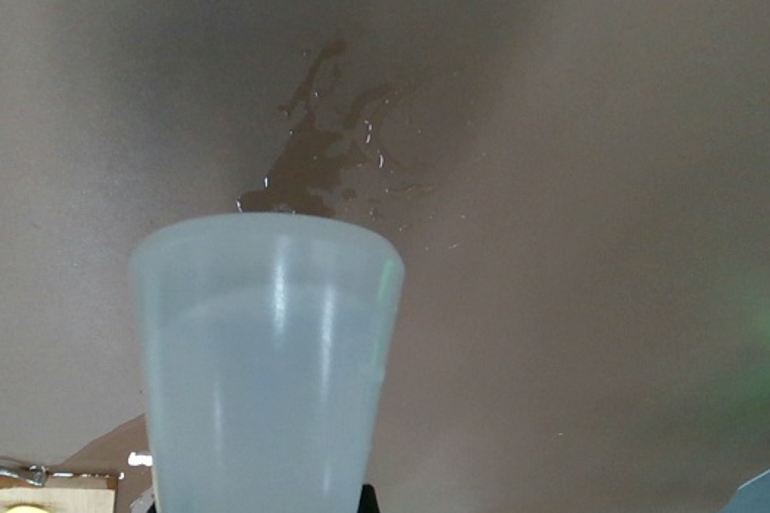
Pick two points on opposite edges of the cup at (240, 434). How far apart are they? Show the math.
Actual size ≈ 5.3 cm
Edge pixels: (149, 434), (370, 434)
Apparent size = 370 - 149 = 221 px
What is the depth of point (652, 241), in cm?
39.5
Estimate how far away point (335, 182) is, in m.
0.328
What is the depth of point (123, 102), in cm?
27.9
